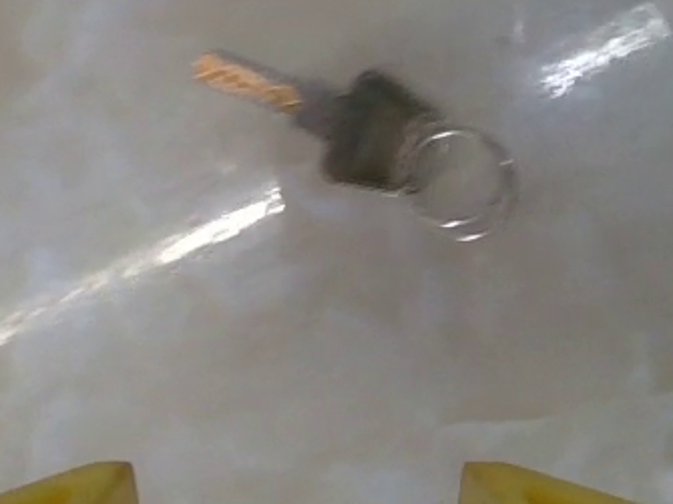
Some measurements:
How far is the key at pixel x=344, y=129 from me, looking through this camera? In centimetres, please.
Its depth is about 16.1 centimetres.
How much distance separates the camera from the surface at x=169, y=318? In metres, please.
I'd estimate 0.178 metres.
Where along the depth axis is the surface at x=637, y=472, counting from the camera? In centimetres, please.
The camera is 17.4 centimetres from the surface at x=637, y=472.
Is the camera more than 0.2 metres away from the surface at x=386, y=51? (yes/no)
No
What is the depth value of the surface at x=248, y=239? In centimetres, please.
Roughly 17.1 centimetres.
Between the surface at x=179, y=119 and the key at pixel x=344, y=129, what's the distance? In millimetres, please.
Looks like 35 millimetres.
